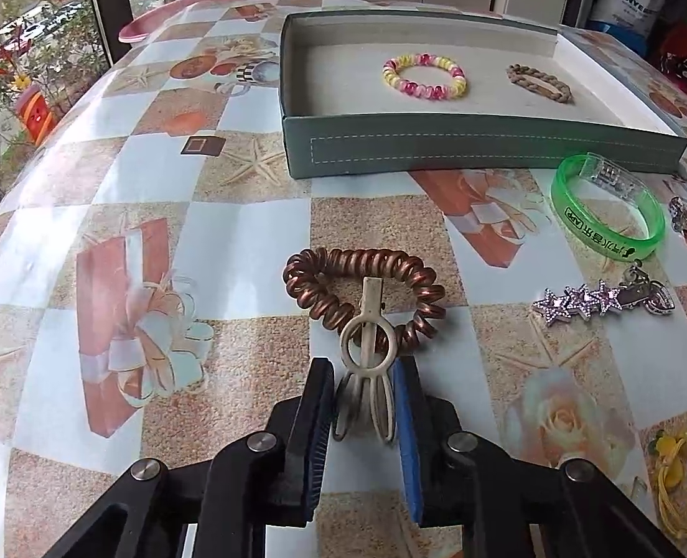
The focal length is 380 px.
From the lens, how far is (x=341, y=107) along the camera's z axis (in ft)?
0.77

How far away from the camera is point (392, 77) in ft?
0.80

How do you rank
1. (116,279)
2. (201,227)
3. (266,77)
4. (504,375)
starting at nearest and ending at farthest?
(504,375), (116,279), (201,227), (266,77)

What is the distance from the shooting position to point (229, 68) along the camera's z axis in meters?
0.28

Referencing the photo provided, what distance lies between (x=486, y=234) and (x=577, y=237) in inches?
2.09

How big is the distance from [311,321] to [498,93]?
0.23 m

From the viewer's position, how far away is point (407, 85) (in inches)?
9.36

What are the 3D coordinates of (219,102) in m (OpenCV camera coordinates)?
(-0.089, -0.123, 0.241)

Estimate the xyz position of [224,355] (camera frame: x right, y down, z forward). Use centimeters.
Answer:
(-4.5, 2.9, 13.8)

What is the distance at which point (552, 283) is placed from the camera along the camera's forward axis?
154mm

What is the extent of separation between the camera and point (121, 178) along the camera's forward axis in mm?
190

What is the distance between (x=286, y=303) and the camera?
150mm

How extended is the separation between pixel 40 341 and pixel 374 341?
14.6 cm

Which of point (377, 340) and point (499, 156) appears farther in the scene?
point (499, 156)

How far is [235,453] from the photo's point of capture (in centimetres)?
7.6

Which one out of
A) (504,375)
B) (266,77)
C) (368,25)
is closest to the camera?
(504,375)

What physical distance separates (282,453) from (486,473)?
0.147ft

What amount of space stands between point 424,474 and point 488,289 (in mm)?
99

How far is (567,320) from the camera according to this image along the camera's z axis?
0.14m

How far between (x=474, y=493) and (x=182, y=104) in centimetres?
28.3

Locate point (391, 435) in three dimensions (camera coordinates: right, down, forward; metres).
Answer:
(0.015, 0.052, 0.118)

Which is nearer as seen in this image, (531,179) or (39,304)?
(39,304)
